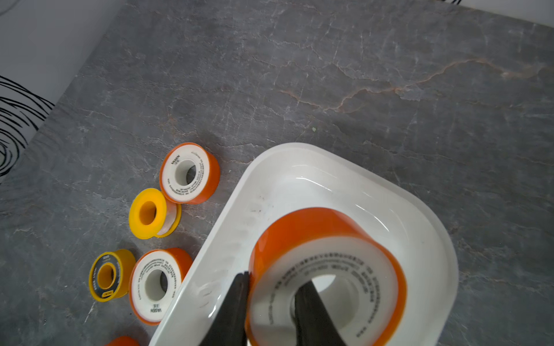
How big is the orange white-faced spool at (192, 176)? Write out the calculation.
Actual size: about 7.6 cm
Endpoints: (162, 163), (216, 187)
Apparent size = sqrt((216 - 162)^2 + (187 - 163)^2) = 59 px
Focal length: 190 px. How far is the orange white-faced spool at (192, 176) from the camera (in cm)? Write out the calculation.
Depth = focal length * actual size / apparent size = 190 * 7.6 / 59 = 24.5 cm
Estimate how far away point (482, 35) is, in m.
0.206
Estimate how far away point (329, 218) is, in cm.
8.6
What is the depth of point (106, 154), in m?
0.311
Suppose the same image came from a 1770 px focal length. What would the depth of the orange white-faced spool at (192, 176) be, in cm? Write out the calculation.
Depth = focal length * actual size / apparent size = 1770 * 7.6 / 59 = 228.0 cm
